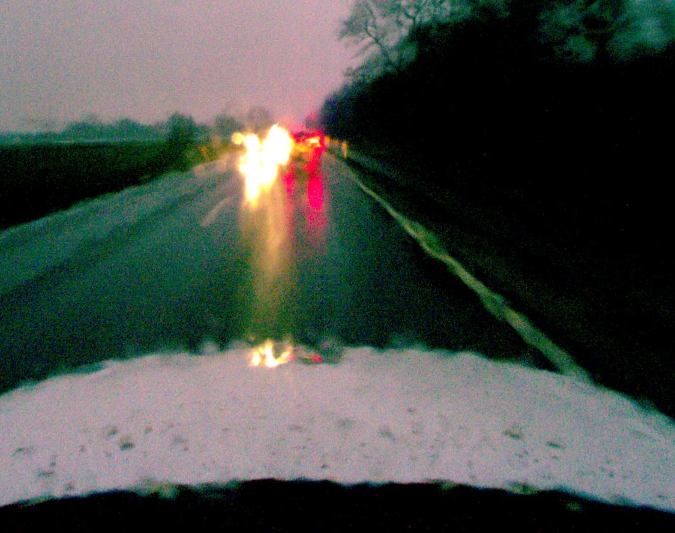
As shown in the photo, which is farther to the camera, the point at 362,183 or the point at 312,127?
the point at 312,127

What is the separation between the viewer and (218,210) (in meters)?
11.5

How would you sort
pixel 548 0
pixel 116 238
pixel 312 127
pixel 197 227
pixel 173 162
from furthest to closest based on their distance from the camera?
1. pixel 173 162
2. pixel 312 127
3. pixel 548 0
4. pixel 197 227
5. pixel 116 238

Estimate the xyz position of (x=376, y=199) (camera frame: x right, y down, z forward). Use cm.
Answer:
(87, -145, 1309)

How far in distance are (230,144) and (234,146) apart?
346 millimetres

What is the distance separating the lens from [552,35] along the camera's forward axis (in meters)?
17.4

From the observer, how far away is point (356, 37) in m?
38.0

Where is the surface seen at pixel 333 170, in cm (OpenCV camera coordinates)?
(-16, -382, 2378)

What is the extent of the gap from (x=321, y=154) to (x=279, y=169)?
6.06ft

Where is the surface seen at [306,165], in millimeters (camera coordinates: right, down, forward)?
(-1269, -3991, 23647)

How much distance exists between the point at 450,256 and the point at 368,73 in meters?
34.4

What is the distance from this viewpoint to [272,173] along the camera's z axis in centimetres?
2364

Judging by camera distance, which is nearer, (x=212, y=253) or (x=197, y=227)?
(x=212, y=253)

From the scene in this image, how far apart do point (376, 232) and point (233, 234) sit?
7.01 ft

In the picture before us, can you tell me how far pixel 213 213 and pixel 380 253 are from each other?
4.48m

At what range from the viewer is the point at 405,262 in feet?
23.2

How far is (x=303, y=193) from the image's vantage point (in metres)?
23.8

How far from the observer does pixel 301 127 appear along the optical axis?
23.4 metres

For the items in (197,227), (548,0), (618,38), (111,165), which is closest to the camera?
(197,227)

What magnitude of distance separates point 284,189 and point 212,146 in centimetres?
1426

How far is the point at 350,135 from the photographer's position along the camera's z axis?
3614cm

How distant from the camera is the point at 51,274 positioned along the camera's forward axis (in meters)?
6.67

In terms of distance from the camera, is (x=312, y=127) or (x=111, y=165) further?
(x=111, y=165)
